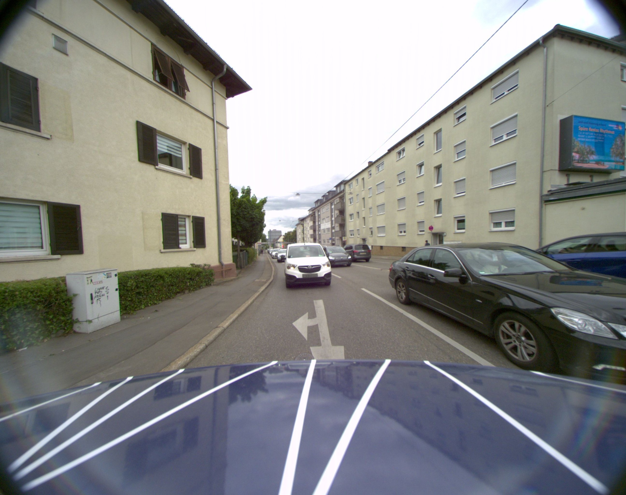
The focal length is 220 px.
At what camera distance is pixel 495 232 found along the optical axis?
14955 millimetres

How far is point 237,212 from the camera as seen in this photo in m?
14.5

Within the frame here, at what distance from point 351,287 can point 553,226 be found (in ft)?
40.4

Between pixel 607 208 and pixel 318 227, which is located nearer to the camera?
pixel 607 208

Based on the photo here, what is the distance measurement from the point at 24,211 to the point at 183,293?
3.90 m

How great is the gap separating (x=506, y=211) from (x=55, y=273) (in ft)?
69.1

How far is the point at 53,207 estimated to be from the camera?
5.44 m

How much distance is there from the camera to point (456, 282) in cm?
371

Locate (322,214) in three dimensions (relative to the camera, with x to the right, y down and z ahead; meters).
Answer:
(2.23, -9.79, 60.04)

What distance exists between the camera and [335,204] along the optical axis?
45462 millimetres

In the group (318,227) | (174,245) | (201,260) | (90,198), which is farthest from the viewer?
(318,227)

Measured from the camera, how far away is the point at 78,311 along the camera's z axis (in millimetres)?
3634

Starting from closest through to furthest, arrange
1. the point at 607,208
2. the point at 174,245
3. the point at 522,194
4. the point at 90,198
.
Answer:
the point at 90,198
the point at 174,245
the point at 607,208
the point at 522,194

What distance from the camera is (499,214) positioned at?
1475 centimetres

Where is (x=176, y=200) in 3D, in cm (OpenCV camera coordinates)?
(-520, -185, 832)

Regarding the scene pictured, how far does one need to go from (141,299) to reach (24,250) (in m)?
2.97

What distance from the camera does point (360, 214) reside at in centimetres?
3578

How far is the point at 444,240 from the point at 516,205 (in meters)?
6.03

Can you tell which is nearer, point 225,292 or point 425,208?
point 225,292

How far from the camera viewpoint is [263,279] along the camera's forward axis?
1235 cm

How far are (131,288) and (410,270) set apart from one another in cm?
629

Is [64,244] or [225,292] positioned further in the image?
[225,292]

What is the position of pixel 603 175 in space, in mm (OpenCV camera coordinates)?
(16834, -4318, 12803)
